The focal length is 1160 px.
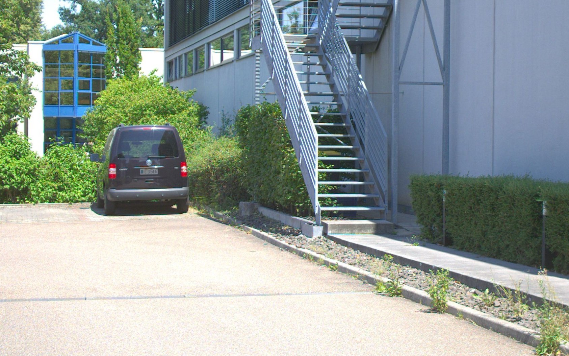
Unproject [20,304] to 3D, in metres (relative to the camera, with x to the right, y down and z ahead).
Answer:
(-2.56, 1.22, 11.28)

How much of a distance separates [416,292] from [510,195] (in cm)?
205

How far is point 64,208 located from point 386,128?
10.9 meters

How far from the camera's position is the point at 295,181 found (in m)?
19.0

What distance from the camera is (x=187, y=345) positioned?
29.9ft

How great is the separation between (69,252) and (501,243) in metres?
6.76

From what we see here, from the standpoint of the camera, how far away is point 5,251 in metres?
17.2

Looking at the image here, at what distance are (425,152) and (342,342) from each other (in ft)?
35.0

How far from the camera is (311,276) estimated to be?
45.2 feet

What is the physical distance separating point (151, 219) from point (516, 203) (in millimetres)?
10883

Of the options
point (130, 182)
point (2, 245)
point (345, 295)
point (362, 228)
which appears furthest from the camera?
point (130, 182)

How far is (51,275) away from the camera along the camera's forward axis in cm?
1403

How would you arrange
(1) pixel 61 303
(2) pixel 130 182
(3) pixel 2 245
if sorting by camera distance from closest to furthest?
1. (1) pixel 61 303
2. (3) pixel 2 245
3. (2) pixel 130 182

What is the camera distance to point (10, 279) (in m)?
13.7

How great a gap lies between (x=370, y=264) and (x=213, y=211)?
1010cm

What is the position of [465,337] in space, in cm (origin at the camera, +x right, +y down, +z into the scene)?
(149, 130, 951)

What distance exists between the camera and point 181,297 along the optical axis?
1198cm

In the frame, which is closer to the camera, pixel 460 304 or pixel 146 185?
pixel 460 304

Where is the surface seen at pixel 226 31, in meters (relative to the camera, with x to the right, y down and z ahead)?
(-1.97, -4.95, 39.30)

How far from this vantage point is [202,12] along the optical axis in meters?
46.2

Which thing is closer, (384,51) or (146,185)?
(384,51)

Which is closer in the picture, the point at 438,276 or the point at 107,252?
the point at 438,276

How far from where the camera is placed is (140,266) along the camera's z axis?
14900 millimetres
